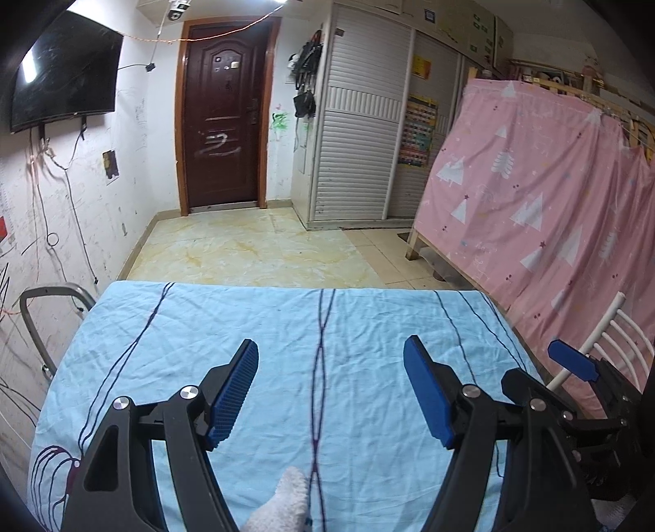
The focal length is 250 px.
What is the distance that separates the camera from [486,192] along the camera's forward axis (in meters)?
1.208

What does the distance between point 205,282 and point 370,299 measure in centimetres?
139.8

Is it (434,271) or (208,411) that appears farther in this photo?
(434,271)

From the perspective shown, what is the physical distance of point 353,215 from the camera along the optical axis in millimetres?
2180

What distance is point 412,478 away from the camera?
0.462ft

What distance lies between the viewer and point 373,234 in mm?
2205

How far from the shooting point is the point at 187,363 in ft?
0.666

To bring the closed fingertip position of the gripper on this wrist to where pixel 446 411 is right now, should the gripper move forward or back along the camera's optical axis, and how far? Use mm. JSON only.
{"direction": "back", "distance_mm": 63}

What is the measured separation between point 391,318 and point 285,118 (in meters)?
2.335

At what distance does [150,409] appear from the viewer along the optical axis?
0.211 ft

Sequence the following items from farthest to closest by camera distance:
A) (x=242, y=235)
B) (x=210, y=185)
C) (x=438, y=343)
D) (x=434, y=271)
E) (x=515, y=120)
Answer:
(x=210, y=185) → (x=242, y=235) → (x=434, y=271) → (x=515, y=120) → (x=438, y=343)

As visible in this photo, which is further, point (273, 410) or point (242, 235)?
point (242, 235)

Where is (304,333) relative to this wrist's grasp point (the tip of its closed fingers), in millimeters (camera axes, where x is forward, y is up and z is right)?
(126, -22, -26)

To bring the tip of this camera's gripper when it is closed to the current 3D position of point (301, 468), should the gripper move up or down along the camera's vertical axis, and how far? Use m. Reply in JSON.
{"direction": "down", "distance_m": 0.104}

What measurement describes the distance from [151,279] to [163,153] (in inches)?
50.18

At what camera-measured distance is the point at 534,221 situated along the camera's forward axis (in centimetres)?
95.8

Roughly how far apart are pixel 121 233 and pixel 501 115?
2.604 metres

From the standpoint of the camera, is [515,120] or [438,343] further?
[515,120]

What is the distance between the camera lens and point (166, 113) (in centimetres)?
153.1

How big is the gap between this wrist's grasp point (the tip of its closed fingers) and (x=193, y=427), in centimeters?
8.4

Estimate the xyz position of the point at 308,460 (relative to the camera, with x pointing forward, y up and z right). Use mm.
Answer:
(152, -136, -16)

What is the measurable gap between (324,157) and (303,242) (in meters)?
0.689

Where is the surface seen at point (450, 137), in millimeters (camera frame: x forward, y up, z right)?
(1388, 976, 833)

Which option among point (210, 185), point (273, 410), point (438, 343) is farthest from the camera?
point (210, 185)

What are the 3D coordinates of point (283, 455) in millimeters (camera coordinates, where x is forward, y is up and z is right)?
(153, -132, -34)

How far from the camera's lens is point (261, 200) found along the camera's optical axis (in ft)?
7.875

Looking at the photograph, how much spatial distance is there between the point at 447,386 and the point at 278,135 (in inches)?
97.77
